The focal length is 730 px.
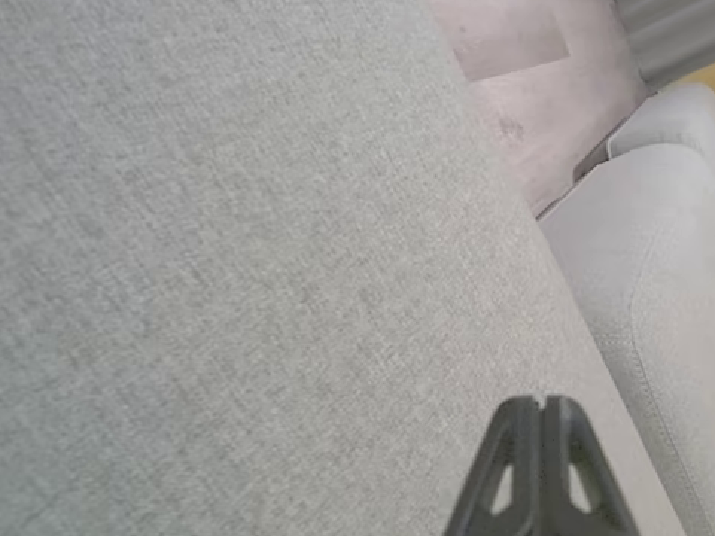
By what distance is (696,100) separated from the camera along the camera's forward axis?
6.853 feet

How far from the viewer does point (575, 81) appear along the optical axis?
216.8cm

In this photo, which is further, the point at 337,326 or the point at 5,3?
the point at 337,326

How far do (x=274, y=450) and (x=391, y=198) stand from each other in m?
0.112

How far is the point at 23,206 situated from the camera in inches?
6.14

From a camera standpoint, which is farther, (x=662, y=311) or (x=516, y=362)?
(x=662, y=311)

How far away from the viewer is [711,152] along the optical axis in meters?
1.710

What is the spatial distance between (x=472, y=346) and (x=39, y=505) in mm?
160

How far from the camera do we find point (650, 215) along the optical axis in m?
0.929

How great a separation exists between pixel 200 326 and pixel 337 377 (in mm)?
42

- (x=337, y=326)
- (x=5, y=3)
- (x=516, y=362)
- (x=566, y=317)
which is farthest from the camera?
(x=566, y=317)

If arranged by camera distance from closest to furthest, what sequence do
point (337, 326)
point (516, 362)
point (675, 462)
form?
point (337, 326) → point (516, 362) → point (675, 462)

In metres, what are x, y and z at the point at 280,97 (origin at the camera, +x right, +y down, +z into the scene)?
(-0.021, -0.050, 0.234)

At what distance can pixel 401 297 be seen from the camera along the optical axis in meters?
0.239

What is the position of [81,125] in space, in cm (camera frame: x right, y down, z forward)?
(-5.6, -2.9, 17.4)

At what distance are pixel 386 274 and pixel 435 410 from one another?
1.80 inches

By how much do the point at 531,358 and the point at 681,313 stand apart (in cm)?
49.1

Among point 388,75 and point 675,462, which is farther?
point 675,462

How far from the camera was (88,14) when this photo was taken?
0.190 m

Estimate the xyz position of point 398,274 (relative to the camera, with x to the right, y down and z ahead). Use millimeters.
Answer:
(14, 2, 243)

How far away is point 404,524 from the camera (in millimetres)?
195

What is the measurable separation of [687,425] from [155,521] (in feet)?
1.948

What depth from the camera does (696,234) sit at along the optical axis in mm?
959
